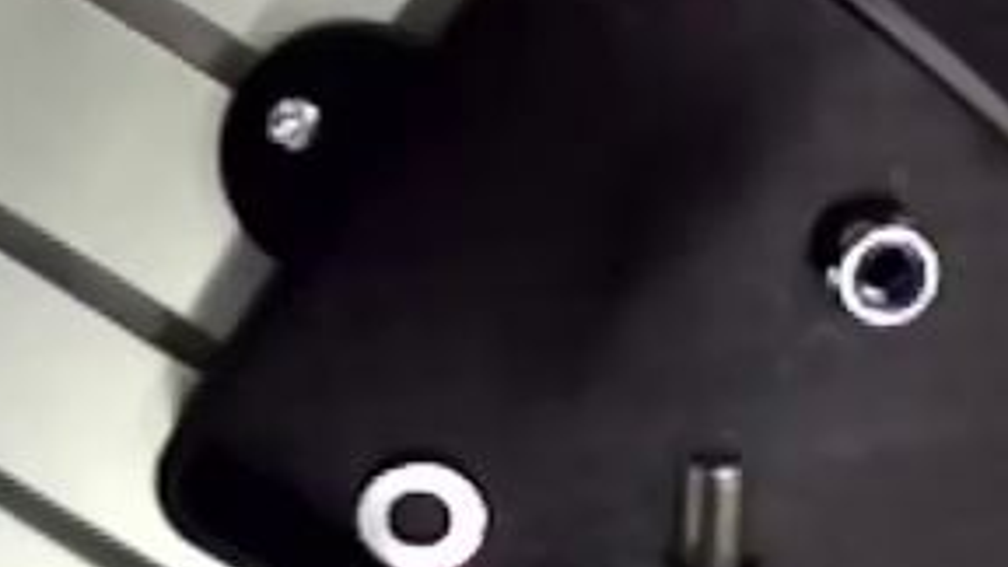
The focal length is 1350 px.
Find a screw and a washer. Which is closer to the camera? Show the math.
Screw: pixel (292, 120), depth ~ 21.5 cm
Washer: pixel (407, 481), depth ~ 25.0 cm
Comparison: 21.5 < 25.0
Closer: screw
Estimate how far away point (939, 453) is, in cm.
25.1
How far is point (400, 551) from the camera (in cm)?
25.8
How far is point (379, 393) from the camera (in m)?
0.246
